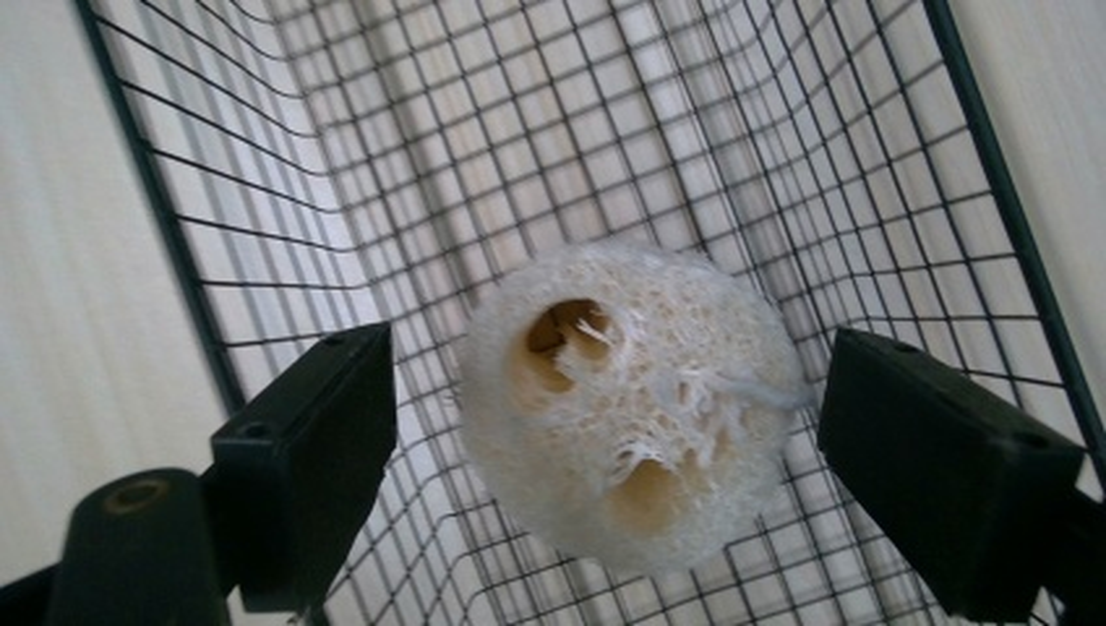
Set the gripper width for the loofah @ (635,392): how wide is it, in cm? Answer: 5.7
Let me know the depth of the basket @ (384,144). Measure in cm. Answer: 18.4
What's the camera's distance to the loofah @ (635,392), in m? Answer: 0.099
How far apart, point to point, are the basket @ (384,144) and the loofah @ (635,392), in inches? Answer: 5.1
